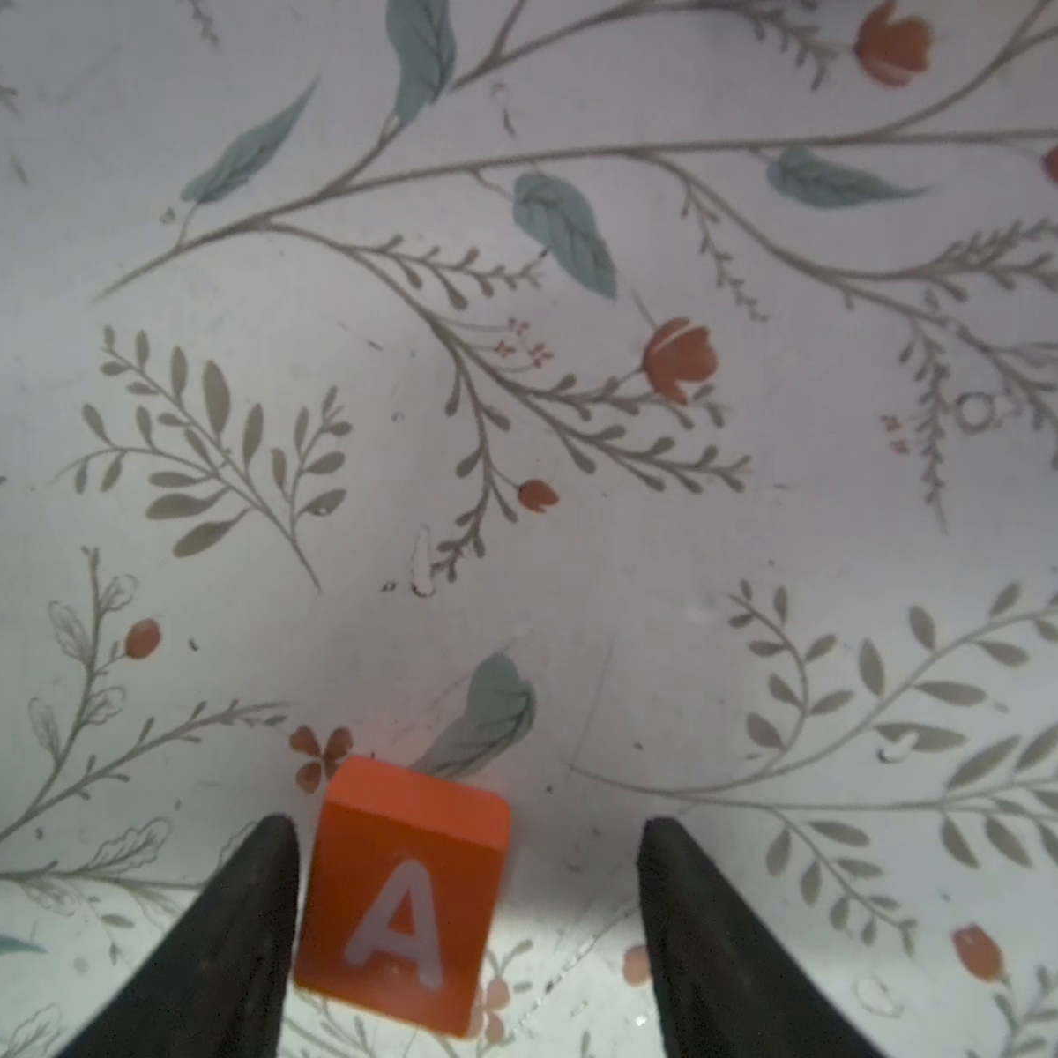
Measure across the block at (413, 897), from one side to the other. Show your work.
Actual size: about 2.8 cm
Edges: (310, 875), (492, 914)
Size in the image = sqrt((492 - 310)^2 + (914 - 875)^2) = 186 px
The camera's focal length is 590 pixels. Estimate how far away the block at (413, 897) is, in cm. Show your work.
Distance = focal length * actual size / size in the image = 590 * 2.8 / 186 = 8.9 cm
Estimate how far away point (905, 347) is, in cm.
9.3
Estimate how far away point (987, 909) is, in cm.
9.6
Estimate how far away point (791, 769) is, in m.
0.098
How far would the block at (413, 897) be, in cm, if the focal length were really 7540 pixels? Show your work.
Distance = focal length * actual size / size in the image = 7540 * 2.8 / 186 = 113.5 cm
